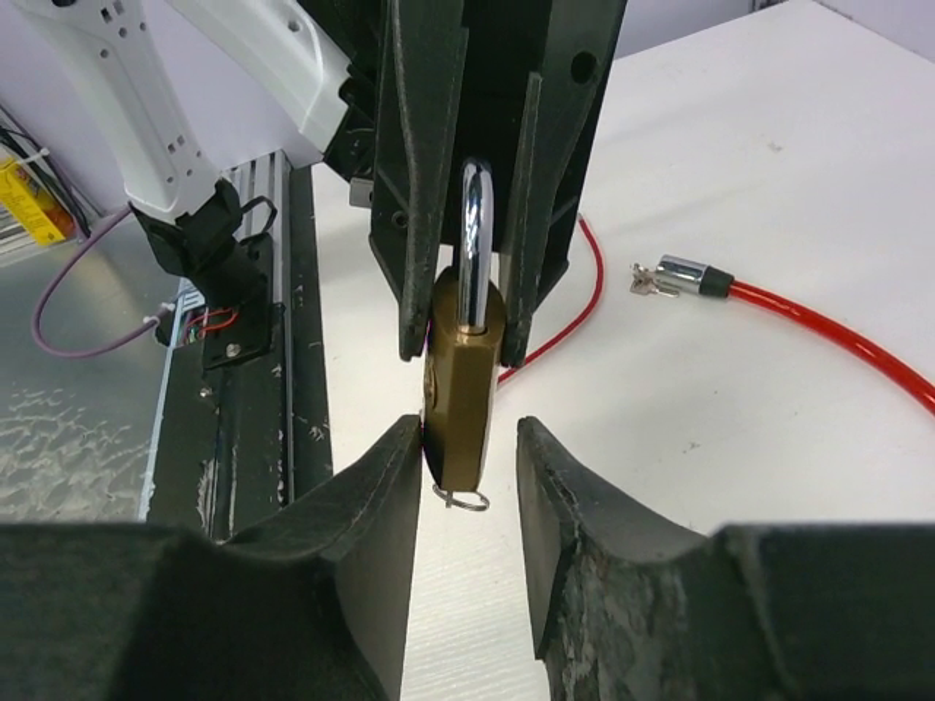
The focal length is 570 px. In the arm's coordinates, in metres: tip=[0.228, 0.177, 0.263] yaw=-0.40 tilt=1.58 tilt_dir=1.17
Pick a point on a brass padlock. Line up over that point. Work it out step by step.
Brass padlock: pixel (469, 313)
Spot straight below the gripper: (470, 428)
Offset right in the picture ≈ 0.010 m
Offset up in the picture ≈ 0.003 m
Picture right, in the arm's axes = (cos(yaw), sin(yaw)) = (cos(-0.40), sin(-0.40)) = (0.921, -0.389)
Picture up, in the arm's axes = (-sin(yaw), cos(yaw)) = (0.389, 0.921)
Move = offset right × picture right + offset up × picture up = 0.010 × (0.921, -0.389) + 0.003 × (0.389, 0.921) = (0.010, -0.001) m
Goal = tip + move = (0.228, 0.177) + (0.010, -0.001) = (0.238, 0.176) m
Distance to move = √(0.010² + (-0.001)²) = 0.010 m
Lined up already (within 0.02 m)? 0.010 < 0.02, so yes
